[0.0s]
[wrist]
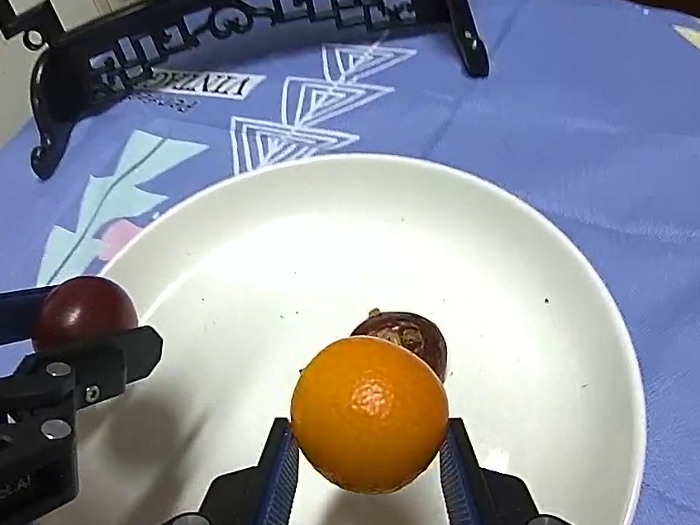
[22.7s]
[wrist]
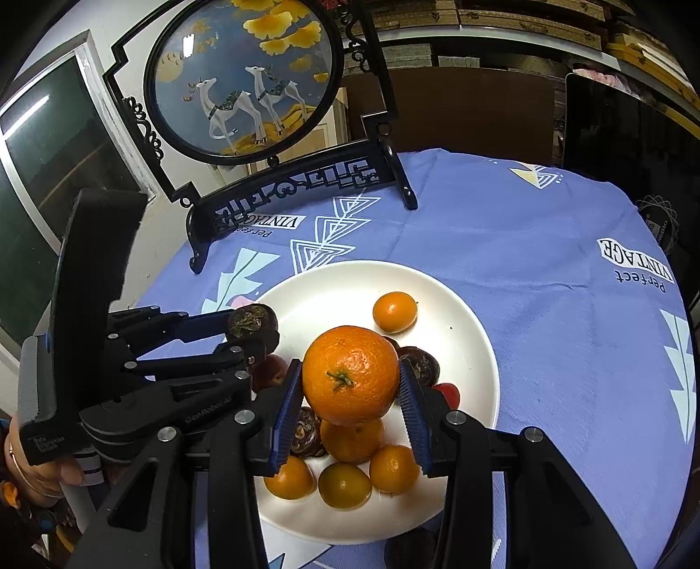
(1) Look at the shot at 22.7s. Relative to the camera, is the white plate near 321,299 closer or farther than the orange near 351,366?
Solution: farther
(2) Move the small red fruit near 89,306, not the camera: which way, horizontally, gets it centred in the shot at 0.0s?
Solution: right
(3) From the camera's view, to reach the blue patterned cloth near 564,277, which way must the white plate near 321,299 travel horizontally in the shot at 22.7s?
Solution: right
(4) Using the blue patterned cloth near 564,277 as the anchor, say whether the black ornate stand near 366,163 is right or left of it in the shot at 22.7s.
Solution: left
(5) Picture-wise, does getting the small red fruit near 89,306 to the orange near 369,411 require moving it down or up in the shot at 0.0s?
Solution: down
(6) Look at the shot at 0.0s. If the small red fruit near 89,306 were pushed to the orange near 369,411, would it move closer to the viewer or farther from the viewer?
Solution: closer
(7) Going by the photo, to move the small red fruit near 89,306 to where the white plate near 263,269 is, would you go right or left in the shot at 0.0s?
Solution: right
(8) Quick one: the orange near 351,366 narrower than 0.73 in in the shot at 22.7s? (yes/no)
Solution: no
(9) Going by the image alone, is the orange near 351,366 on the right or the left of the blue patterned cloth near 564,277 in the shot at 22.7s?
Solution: left
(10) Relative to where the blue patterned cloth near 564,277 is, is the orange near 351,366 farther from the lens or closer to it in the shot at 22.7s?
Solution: closer
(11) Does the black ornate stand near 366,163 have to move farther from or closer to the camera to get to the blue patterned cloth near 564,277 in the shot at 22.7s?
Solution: closer
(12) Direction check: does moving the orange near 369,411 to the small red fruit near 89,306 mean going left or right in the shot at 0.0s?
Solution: left
